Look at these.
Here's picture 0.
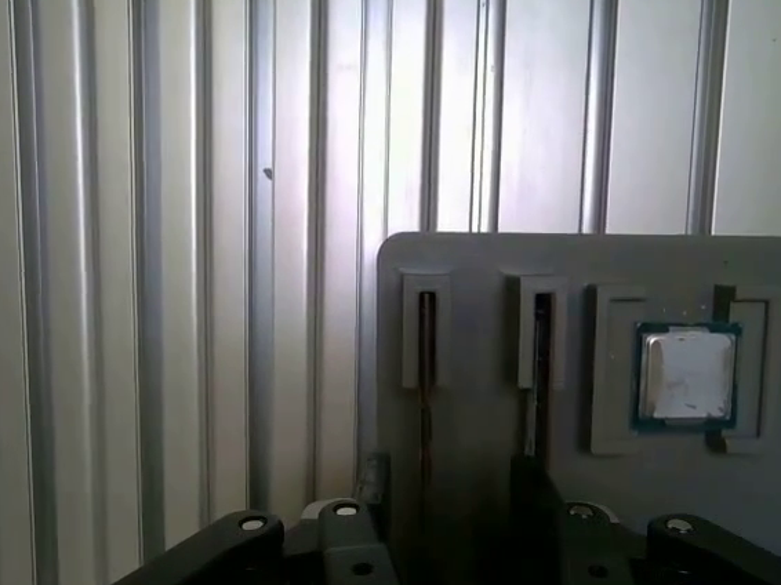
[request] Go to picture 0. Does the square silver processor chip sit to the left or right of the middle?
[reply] Right.
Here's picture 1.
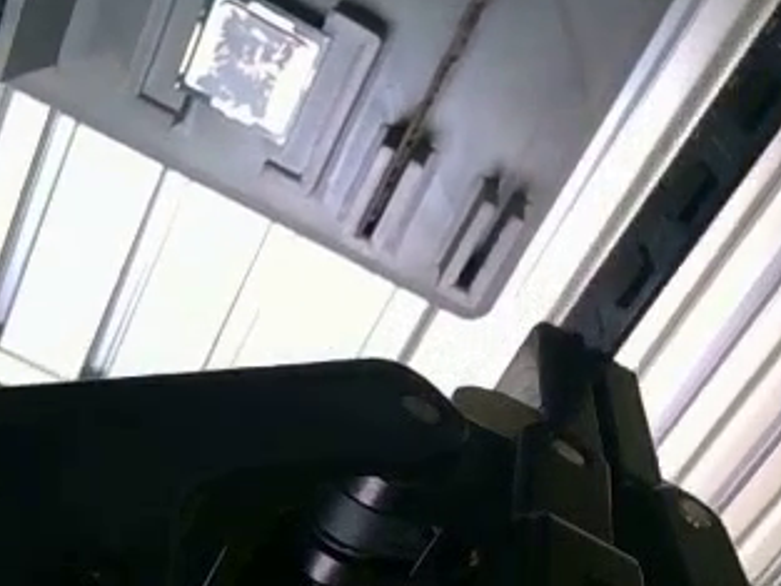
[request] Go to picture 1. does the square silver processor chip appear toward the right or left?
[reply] Left.
